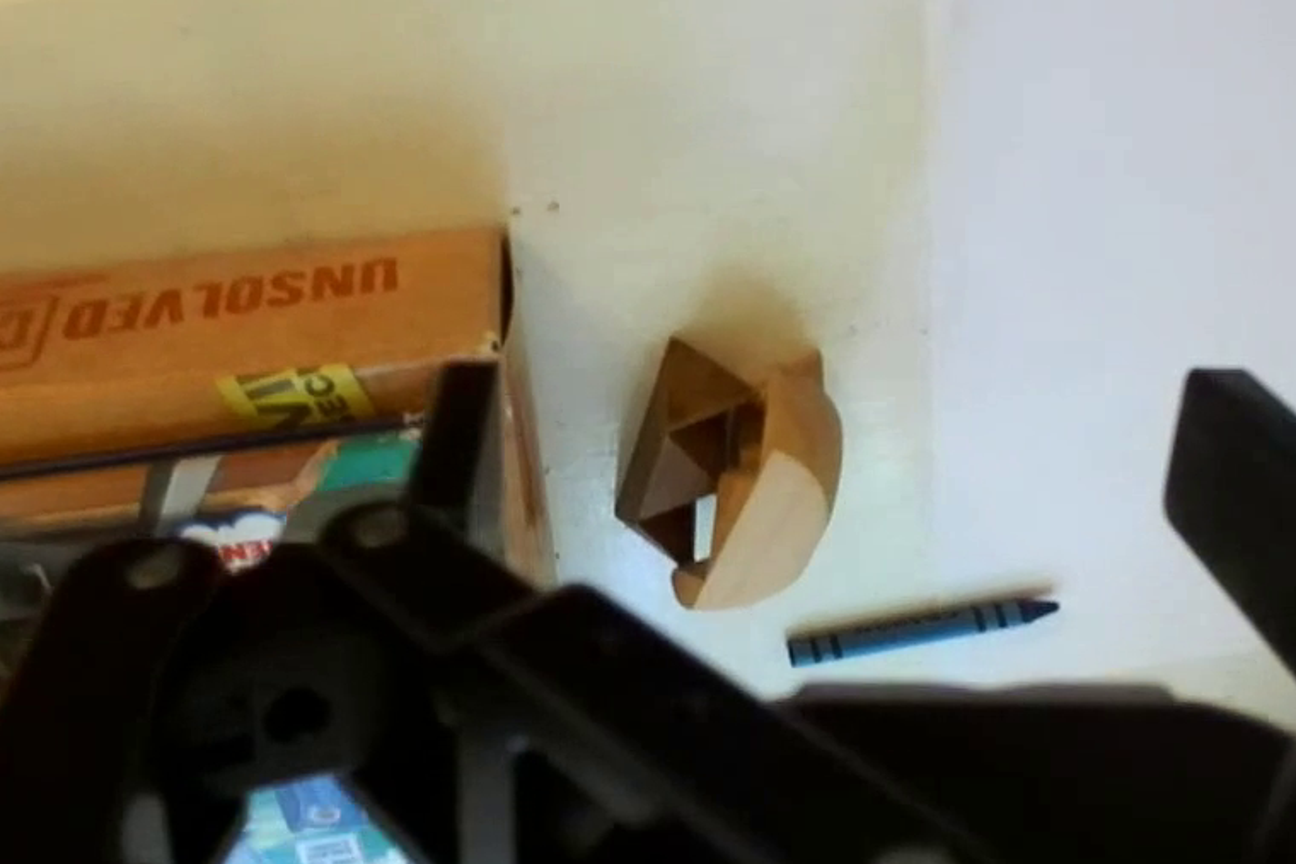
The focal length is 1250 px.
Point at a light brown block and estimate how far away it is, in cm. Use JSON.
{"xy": [785, 495], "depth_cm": 30.6}
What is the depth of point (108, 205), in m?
0.300
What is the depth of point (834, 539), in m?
0.376
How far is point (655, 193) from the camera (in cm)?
31.0
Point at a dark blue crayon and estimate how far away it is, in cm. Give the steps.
Pixel: (919, 631)
Opposite edges: (789, 652), (1057, 603)
Size in the image = √((1057 - 789)² + (652 - 603)²) = 272 px
True size ≈ 8.6 cm
Depth = focal length · true size / size in the image = 1250 · 8.6 / 272 = 39.5 cm
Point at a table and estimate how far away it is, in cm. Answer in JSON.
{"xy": [689, 109], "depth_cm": 29.8}
